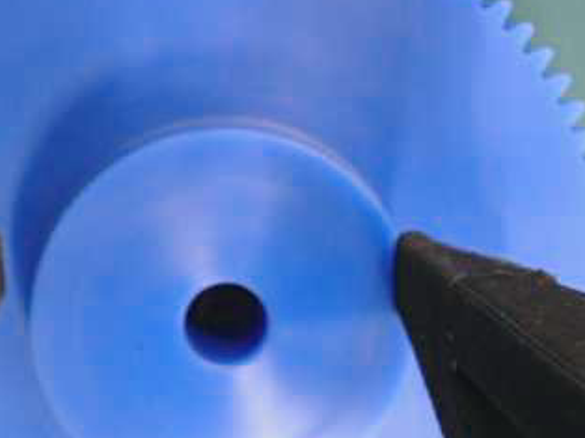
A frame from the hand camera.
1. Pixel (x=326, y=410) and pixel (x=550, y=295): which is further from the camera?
pixel (x=326, y=410)
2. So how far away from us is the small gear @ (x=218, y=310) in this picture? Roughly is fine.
around 174mm
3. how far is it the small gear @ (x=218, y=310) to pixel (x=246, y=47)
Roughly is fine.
around 39mm
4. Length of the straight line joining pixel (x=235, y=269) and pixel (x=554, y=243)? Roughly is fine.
around 47mm
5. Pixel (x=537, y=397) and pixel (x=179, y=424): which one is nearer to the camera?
pixel (x=537, y=397)
